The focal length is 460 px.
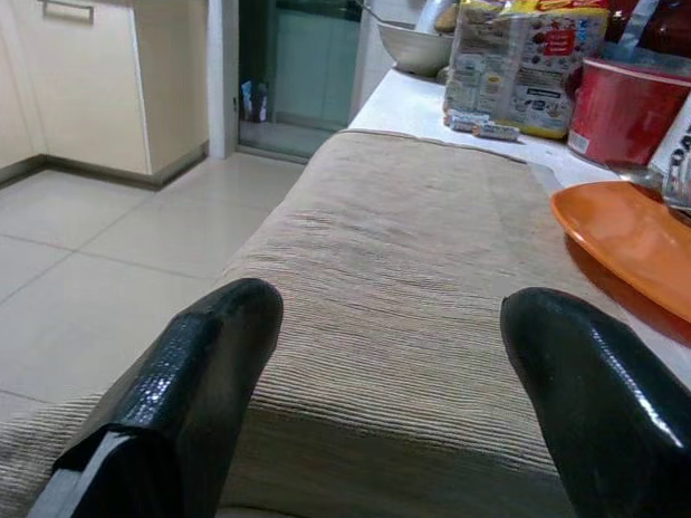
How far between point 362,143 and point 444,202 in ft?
0.391

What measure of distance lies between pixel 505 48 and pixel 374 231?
0.330 m

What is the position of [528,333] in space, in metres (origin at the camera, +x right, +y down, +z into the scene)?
(0.038, 0.015, 0.093)

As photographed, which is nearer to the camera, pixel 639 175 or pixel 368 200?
pixel 368 200

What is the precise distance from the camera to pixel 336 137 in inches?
15.80

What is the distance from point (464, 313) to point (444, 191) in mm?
142

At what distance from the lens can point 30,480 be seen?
156mm

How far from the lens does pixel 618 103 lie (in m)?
0.394

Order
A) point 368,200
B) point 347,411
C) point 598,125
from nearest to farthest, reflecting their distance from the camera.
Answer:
1. point 347,411
2. point 368,200
3. point 598,125

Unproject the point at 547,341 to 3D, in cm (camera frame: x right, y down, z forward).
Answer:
(3.8, 1.6, 8.5)

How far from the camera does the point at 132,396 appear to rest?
6.1 cm

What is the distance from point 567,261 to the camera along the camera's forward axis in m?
0.250

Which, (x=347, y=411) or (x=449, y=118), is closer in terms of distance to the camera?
(x=347, y=411)

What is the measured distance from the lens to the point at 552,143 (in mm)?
478

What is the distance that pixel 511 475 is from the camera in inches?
5.48

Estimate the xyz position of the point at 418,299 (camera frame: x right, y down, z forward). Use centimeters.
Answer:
(3.2, 1.8, 20.1)

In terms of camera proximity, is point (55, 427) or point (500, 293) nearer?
point (55, 427)

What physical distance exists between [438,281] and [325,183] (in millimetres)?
119

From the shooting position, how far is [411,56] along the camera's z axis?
0.711 m

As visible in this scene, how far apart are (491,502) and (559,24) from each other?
455 mm

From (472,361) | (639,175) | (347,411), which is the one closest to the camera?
(347,411)

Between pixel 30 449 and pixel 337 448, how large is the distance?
0.108 meters

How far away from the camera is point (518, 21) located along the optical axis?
17.73 inches
